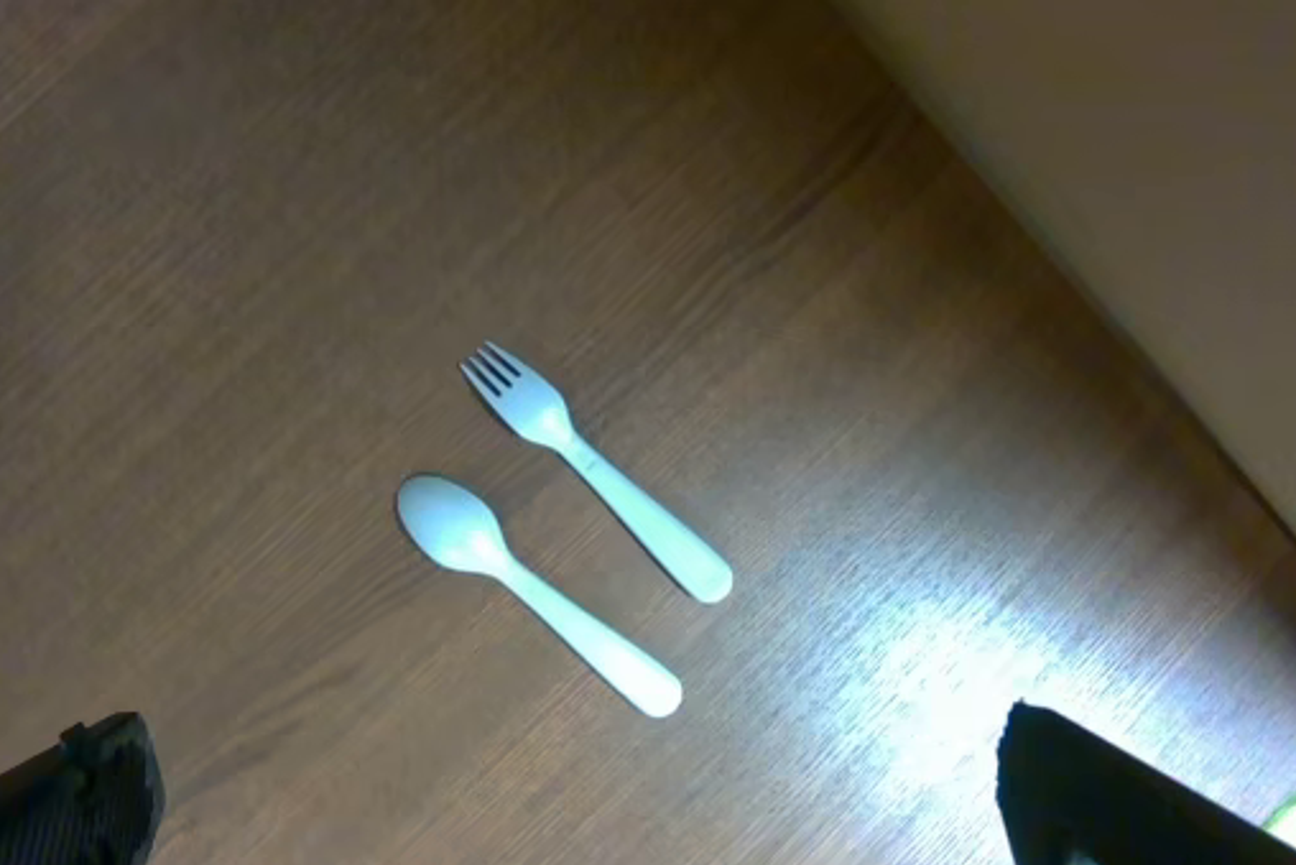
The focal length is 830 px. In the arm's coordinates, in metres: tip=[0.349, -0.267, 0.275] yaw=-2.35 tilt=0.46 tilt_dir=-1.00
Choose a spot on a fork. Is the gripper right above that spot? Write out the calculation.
Fork: pixel (521, 396)
Going straight down, the gripper lands at: (492, 547)
Offset right in the image: about 0.012 m
Offset up in the image: about 0.067 m
Image right, in the arm's axes = (cos(yaw), sin(yaw)) = (cos(-2.35), sin(-2.35)) = (-0.703, -0.711)
Image up, in the arm's axes = (-sin(yaw), cos(yaw)) = (0.711, -0.703)
Move = offset right * image right + offset up * image up = 0.012 * (-0.703, -0.711) + 0.067 * (0.711, -0.703) = (0.039, -0.056) m
Goal = tip + move = (0.349, -0.267) + (0.039, -0.056) = (0.388, -0.323) m
Distance to move = sqrt(0.039^2 + (-0.056)^2) = 0.068 m
Lined up (within 0.02 m)? 0.068 >= 0.02, so no
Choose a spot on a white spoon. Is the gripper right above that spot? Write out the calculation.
White spoon: pixel (452, 526)
Going straight down, the gripper lands at: (492, 547)
Offset right in the image: about -0.018 m
Offset up in the image: about 0.009 m
Image right, in the arm's axes = (cos(yaw), sin(yaw)) = (cos(-2.35), sin(-2.35)) = (-0.703, -0.711)
Image up, in the arm's axes = (-sin(yaw), cos(yaw)) = (0.711, -0.703)
Move = offset right * image right + offset up * image up = -0.018 * (-0.703, -0.711) + 0.009 * (0.711, -0.703) = (0.019, 0.006) m
Goal = tip + move = (0.349, -0.267) + (0.019, 0.006) = (0.368, -0.261) m
Distance to move = sqrt(0.019^2 + 0.006^2) = 0.01992 m
Lined up (within 0.02 m)? 0.01992 < 0.02, so yes
